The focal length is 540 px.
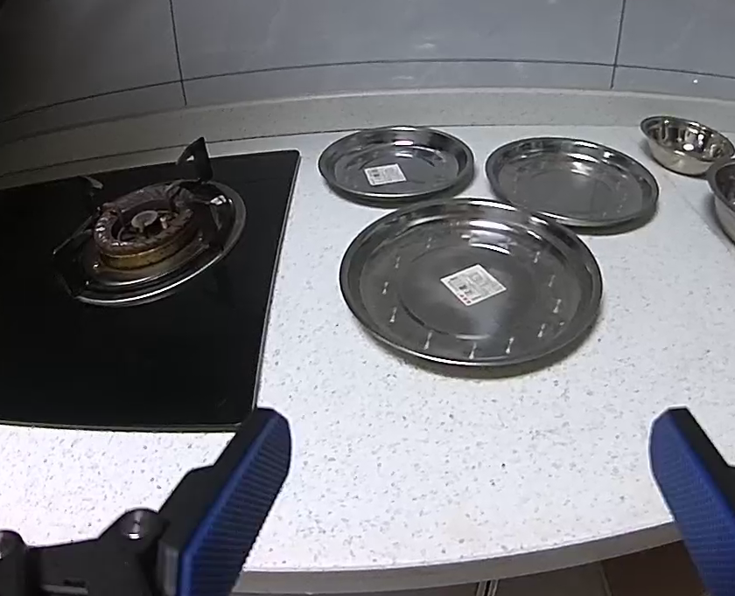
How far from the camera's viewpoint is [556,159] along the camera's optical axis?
59.7 centimetres

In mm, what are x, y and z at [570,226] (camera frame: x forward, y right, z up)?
(498, 197, 70)

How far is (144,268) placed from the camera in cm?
47.8

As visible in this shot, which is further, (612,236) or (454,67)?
(454,67)

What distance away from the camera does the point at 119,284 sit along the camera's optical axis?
0.463m

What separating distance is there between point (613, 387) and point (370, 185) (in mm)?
344

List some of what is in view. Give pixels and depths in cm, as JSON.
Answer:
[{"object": "unstacked plates", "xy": [470, 284], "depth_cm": 44.4}]

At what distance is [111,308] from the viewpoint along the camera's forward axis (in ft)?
1.463

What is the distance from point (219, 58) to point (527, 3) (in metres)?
0.407

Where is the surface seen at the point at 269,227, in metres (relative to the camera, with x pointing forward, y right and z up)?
(0.522, -0.097, 0.068)

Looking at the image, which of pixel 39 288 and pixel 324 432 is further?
pixel 39 288

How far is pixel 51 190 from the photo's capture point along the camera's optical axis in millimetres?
642

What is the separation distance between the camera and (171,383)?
0.379 metres

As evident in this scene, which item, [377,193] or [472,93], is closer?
[377,193]

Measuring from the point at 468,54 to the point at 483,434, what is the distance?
511 millimetres

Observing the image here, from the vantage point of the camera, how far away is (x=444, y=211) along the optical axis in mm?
506

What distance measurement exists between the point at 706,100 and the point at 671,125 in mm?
126

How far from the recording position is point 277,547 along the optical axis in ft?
0.937
